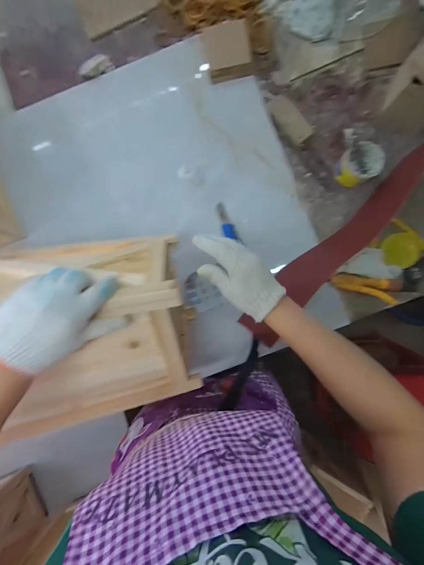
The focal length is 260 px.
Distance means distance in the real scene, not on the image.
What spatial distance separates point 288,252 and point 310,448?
96.9 cm

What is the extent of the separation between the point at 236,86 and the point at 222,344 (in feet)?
1.930

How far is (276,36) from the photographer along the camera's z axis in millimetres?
596

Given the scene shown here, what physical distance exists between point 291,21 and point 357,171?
1.216ft

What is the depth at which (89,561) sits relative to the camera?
0.194 m

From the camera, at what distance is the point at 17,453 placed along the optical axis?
81.1 centimetres

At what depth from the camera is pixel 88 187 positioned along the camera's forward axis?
605mm

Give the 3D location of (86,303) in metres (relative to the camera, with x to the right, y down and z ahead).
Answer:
(-0.142, 0.023, 0.294)

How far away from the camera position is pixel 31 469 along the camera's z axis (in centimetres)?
83.2

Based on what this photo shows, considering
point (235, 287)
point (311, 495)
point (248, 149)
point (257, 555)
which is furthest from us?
point (248, 149)

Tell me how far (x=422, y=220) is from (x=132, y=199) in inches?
26.56

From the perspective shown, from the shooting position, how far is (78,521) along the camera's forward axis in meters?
0.229

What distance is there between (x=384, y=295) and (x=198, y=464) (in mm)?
482

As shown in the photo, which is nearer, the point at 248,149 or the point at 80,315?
the point at 80,315

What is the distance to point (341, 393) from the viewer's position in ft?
1.134

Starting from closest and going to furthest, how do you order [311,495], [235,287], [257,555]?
1. [257,555]
2. [311,495]
3. [235,287]

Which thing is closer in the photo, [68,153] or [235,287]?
[235,287]

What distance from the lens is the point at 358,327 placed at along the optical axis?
4.013 feet

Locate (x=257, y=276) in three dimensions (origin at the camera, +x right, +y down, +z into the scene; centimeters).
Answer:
(6.5, -0.8, 36.8)

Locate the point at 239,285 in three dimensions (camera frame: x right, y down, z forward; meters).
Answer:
(0.039, 0.004, 0.373)

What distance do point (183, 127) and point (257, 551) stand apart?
0.677 meters

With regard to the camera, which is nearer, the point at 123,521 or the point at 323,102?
the point at 123,521

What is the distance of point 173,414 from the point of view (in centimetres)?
44.9
